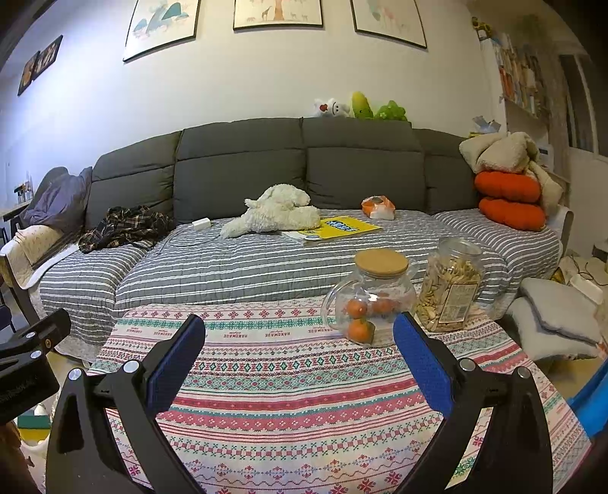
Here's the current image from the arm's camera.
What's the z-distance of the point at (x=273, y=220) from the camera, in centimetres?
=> 64.1
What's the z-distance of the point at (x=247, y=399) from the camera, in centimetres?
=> 25.6
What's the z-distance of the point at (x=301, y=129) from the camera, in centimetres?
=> 96.7
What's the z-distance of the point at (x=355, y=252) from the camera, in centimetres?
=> 51.8
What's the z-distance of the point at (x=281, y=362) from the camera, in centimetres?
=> 31.8
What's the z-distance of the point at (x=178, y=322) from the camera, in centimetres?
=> 38.7
